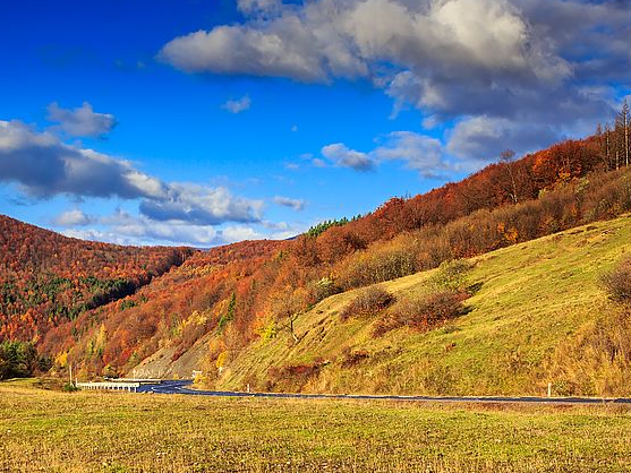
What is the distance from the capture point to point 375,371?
59.6 m

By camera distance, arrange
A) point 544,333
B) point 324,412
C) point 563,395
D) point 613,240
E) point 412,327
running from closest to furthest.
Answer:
point 324,412 < point 563,395 < point 544,333 < point 412,327 < point 613,240

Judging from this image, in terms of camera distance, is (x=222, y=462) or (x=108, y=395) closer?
(x=222, y=462)

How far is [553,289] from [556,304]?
7350 millimetres

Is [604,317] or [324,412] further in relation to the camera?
[604,317]

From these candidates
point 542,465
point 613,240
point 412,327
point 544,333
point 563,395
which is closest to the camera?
point 542,465

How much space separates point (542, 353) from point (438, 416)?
72.0 feet

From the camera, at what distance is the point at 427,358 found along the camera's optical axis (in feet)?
189

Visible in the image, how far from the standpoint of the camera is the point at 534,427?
2655 cm

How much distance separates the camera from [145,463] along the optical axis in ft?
59.7

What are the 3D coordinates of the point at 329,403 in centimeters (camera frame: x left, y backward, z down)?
(-98, -4214, 1245)

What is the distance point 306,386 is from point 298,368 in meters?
3.93

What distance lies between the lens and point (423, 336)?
64.8 meters

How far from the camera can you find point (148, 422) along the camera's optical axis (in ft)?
98.1

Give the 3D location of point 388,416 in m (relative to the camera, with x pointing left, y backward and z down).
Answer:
(-4.08, -32.34, 10.28)

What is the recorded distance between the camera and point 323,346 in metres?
77.8

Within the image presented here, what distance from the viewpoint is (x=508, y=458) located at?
18.9 m

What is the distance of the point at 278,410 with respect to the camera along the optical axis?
37.2 metres

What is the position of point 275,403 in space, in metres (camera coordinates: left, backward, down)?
(3.02, -42.70, 12.69)

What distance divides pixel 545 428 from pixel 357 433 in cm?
844

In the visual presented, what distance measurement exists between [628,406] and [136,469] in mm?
27687

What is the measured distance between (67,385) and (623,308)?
2508 inches

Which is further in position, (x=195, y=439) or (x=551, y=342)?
(x=551, y=342)
